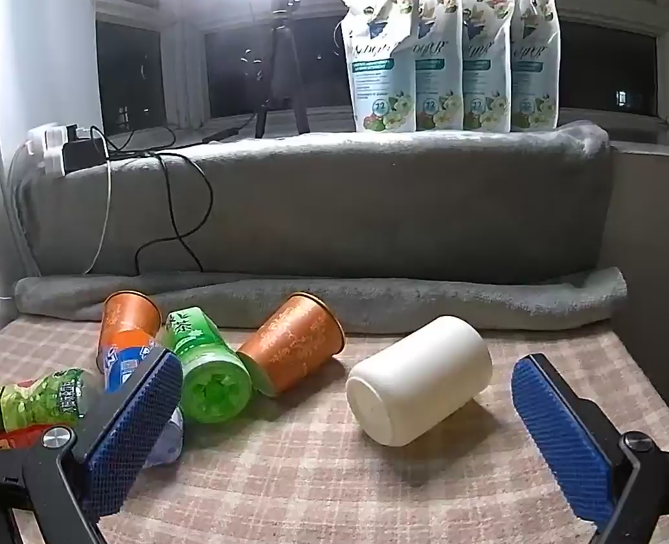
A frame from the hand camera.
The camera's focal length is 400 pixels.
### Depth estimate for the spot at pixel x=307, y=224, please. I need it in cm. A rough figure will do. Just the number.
44

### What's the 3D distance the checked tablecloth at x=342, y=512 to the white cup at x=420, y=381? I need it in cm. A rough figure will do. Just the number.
11

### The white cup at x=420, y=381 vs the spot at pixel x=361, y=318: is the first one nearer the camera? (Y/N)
Y.

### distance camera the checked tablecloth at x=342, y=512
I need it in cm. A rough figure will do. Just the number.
23

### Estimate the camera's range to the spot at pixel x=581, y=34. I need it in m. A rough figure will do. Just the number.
0.90

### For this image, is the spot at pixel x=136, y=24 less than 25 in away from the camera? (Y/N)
N.

